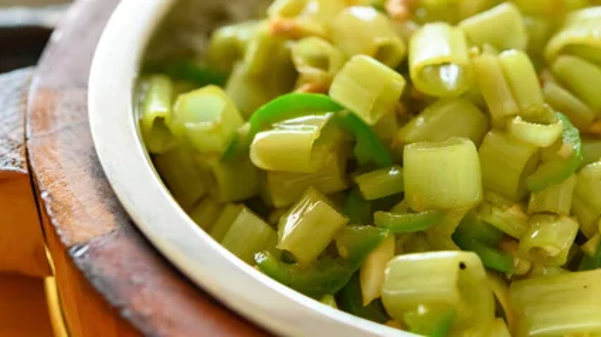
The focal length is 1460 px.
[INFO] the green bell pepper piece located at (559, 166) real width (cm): 0.7
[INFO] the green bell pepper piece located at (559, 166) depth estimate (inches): 13.9
